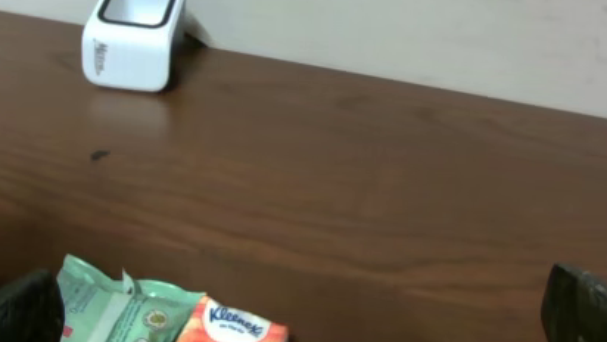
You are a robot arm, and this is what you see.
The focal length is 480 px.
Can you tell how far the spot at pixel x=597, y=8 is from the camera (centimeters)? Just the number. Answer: 51.6
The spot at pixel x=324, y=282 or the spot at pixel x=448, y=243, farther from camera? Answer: spot at pixel x=448, y=243
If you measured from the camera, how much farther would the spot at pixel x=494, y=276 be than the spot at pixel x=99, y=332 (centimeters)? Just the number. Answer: 11.5
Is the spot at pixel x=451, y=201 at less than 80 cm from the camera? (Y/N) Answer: Y
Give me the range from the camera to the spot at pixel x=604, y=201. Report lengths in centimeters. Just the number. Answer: 44.5
